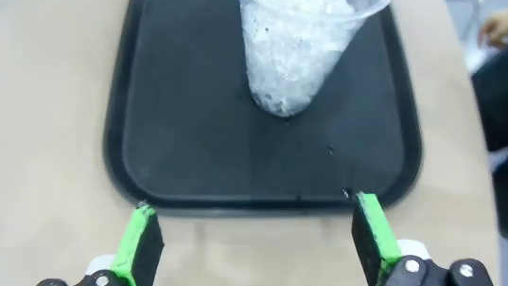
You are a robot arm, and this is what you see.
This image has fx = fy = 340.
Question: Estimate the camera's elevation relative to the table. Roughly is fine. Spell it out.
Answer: twenty-seven centimetres

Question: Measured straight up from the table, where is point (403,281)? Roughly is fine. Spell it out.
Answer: eighteen centimetres

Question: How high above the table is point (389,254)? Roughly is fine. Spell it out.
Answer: seventeen centimetres

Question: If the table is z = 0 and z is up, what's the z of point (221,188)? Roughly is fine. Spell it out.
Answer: zero centimetres

